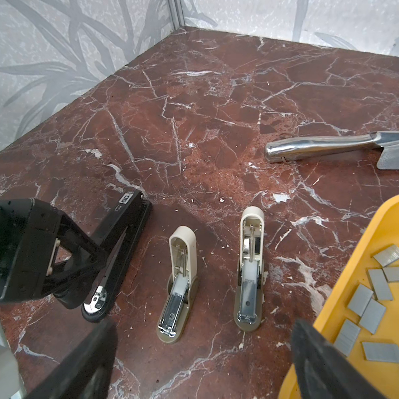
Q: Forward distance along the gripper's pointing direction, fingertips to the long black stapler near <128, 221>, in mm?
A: 184mm from the fingertips.
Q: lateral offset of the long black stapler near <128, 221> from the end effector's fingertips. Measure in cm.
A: Something like 8.9cm to the left.
